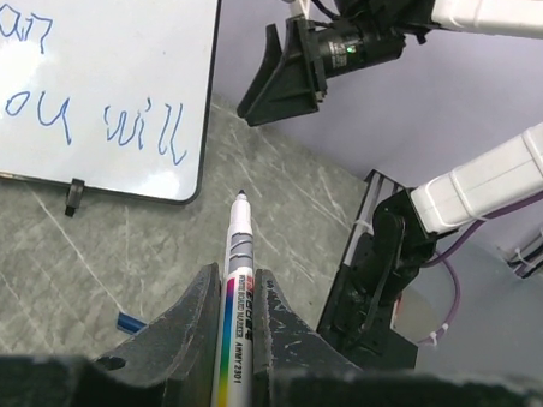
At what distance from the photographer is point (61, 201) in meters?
0.52

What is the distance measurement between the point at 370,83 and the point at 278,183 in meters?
0.23

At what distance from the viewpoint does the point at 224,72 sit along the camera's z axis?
845mm

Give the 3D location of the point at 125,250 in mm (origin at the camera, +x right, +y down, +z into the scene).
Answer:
(-158, 51, 504)

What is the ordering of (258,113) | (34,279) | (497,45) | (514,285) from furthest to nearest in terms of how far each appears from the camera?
(514,285) → (497,45) → (258,113) → (34,279)

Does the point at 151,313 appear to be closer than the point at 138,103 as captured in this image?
Yes

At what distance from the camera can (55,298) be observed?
0.43 metres

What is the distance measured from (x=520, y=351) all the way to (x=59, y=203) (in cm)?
64.0

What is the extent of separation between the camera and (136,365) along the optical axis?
0.237 feet

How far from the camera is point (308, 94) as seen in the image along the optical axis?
519 millimetres

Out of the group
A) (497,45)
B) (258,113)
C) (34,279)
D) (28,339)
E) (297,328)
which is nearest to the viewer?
(297,328)

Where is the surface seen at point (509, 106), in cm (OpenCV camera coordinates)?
(36.3, -14.8, 72.6)

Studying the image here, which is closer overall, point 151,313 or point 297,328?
point 297,328

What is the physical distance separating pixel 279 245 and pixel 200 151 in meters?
0.16

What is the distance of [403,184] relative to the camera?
33.58 inches

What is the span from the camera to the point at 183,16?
0.58m

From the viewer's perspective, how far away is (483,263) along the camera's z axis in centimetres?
78.5

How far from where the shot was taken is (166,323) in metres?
0.10

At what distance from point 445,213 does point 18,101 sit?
18.30 inches

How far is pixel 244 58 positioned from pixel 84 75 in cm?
35.3

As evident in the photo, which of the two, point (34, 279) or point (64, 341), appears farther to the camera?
point (34, 279)

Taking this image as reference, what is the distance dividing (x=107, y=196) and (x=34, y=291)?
15.3cm

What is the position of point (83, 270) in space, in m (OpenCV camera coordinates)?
(-0.189, 0.067, 0.464)
